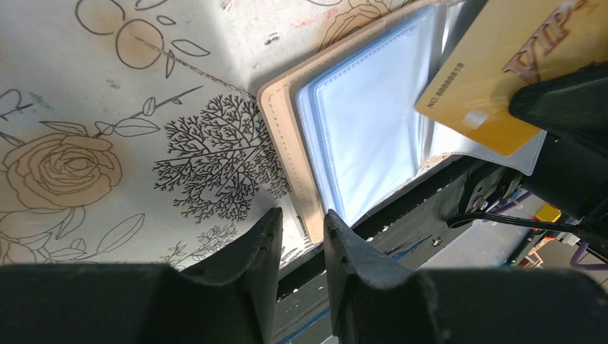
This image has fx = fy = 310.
Turned upside down, would this picture show the orange-yellow credit card located at (530, 39) on the gripper's right?
=> no
Seen through the front of a slide of this image, which side holds the orange-yellow credit card located at (530, 39), left or right?
=> right
